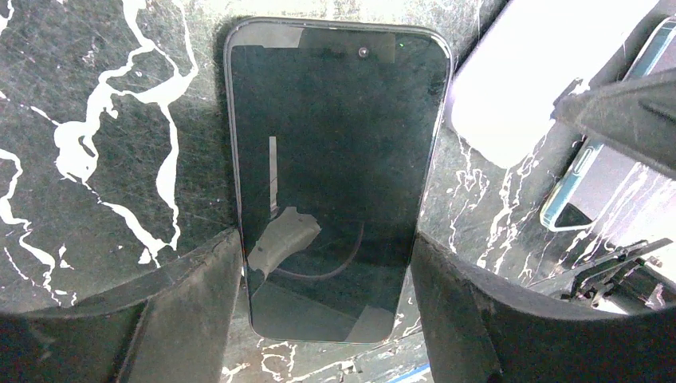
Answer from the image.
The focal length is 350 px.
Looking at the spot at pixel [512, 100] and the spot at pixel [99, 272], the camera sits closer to the spot at pixel [99, 272].
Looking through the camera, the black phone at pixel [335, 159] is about 121 mm away.
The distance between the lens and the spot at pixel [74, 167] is 111 mm.
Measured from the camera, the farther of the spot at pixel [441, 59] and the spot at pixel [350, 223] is the spot at pixel [350, 223].
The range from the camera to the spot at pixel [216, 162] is 131 mm.
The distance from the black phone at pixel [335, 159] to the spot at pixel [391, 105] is 26 mm.
